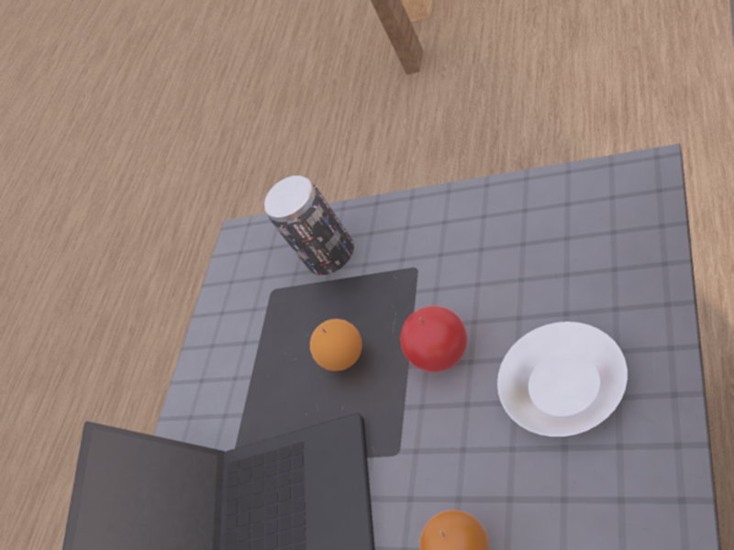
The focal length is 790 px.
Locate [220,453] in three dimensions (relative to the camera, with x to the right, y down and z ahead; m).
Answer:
(-0.196, 0.239, 1.056)

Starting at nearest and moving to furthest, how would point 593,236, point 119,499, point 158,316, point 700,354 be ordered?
point 700,354 → point 119,499 → point 593,236 → point 158,316

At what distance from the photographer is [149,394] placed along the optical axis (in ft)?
7.088

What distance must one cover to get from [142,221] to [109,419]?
0.753m

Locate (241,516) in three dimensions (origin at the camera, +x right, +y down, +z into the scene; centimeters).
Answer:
(-15.7, 30.3, 98.8)

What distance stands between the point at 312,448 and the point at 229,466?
0.398 ft

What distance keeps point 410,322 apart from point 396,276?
164 mm

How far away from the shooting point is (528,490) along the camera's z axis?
87.1cm

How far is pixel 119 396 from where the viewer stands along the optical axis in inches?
86.74

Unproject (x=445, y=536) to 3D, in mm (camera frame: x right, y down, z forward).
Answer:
(81, 269, 808)

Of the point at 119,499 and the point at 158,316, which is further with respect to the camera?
the point at 158,316

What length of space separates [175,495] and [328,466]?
0.195 m

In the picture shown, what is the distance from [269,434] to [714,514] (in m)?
0.553

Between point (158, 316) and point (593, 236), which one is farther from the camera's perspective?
point (158, 316)

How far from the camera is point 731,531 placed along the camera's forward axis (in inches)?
54.39

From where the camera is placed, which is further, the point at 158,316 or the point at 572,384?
the point at 158,316

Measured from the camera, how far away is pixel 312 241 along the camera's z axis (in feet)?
3.691

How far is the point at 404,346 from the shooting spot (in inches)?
38.59

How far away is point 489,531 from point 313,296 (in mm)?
454

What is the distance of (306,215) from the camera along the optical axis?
3.588 ft

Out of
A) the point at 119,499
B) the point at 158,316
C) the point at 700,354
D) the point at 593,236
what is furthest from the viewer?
the point at 158,316

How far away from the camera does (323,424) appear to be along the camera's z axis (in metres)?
1.020

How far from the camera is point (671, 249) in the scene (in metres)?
0.975
